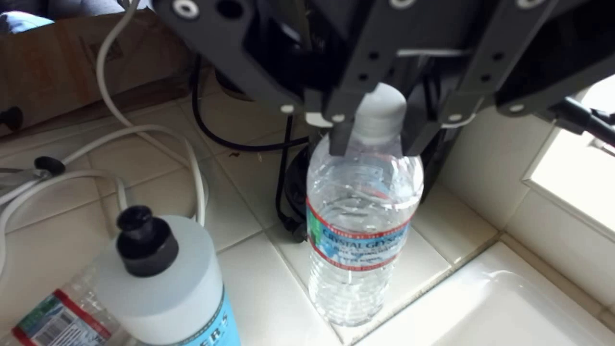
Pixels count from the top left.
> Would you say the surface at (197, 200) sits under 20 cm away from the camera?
No
